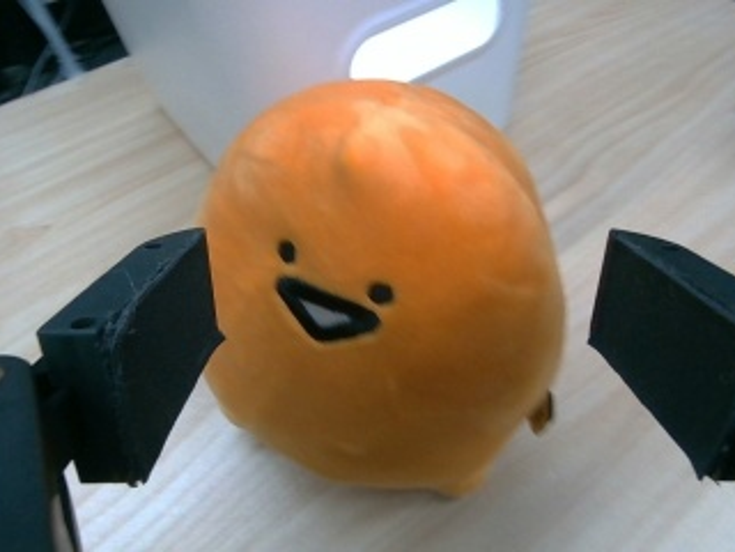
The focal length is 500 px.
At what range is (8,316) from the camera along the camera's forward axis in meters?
0.275

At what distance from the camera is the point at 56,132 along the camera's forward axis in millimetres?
386

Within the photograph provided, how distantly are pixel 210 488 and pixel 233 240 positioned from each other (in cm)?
12.7

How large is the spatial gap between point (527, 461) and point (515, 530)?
27 millimetres

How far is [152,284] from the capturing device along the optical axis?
0.256 feet

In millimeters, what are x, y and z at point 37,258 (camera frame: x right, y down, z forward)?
(-198, -10, 301)

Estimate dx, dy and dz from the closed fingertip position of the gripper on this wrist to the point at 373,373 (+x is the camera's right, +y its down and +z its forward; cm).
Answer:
(-0.5, 2.9, 1.6)

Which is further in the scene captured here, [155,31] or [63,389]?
[155,31]

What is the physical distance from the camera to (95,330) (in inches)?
2.62

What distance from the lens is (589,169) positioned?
0.998 feet

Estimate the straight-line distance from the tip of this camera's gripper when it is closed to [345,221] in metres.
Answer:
0.014

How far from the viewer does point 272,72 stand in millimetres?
196

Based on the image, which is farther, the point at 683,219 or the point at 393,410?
the point at 683,219

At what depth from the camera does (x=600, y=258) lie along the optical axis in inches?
10.27

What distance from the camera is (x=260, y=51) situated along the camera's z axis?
18.9 cm

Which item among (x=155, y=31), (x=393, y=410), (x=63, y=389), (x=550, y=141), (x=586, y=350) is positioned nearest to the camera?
(x=63, y=389)

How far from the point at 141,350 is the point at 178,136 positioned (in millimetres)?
331

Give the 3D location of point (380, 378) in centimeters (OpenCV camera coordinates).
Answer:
(0.3, 2.5, 12.4)

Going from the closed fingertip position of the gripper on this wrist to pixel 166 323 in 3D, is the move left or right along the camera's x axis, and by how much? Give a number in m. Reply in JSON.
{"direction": "left", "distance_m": 0.039}

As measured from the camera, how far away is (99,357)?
2.62 inches

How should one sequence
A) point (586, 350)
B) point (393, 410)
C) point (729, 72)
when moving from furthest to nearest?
point (729, 72) → point (586, 350) → point (393, 410)

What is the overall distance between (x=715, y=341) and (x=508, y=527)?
147 millimetres

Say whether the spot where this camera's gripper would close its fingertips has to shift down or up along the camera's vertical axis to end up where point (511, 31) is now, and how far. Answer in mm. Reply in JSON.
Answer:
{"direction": "up", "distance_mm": 118}

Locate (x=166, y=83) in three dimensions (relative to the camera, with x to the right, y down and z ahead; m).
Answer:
(-0.124, -0.119, 0.309)

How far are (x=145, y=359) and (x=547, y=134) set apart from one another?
315 millimetres

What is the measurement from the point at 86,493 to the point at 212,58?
7.53 inches

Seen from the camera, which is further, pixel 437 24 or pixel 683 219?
pixel 683 219
